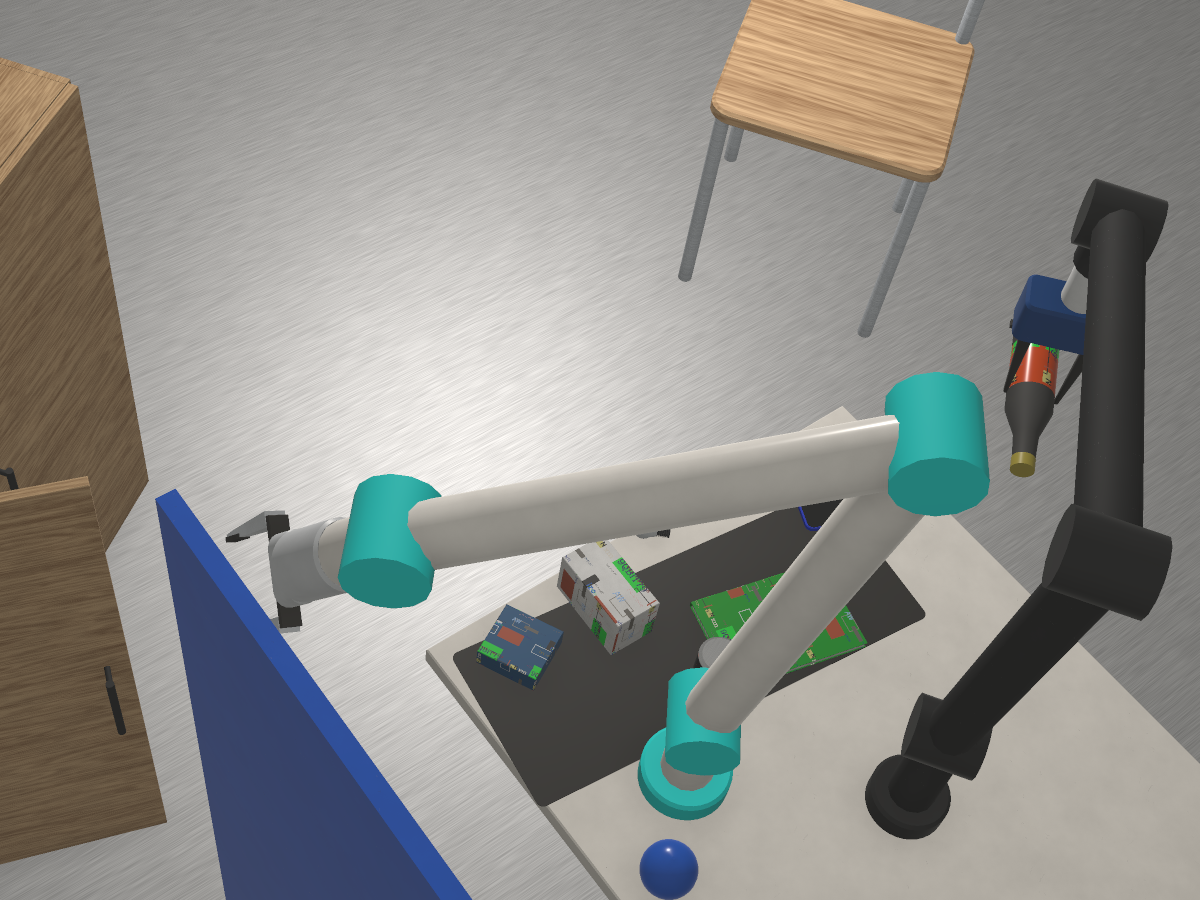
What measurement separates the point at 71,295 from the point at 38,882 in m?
0.875

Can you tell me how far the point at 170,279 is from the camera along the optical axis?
313.1cm

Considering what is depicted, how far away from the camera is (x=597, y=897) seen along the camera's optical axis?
250.0cm

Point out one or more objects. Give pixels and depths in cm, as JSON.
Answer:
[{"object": "box", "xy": [519, 647], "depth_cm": 197.3}]

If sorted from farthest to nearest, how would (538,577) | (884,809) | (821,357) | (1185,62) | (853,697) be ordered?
(1185,62), (821,357), (538,577), (853,697), (884,809)

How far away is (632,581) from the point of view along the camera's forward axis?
6.561 ft

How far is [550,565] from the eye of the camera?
2.848 m

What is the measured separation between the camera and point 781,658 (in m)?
1.623

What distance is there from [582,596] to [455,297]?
1303 millimetres

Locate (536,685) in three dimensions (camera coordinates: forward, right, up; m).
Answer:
(1.974, -0.078, -0.287)

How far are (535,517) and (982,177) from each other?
2445 mm

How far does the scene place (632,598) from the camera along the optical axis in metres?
1.985

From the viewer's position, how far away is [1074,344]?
1.910 m

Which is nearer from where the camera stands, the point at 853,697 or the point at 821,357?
the point at 853,697

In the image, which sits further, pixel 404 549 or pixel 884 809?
pixel 884 809

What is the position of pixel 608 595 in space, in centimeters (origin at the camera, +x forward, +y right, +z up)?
(198.4, 1.0, -17.8)

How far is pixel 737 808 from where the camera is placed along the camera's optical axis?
1.915 metres

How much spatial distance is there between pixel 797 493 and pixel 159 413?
1842mm
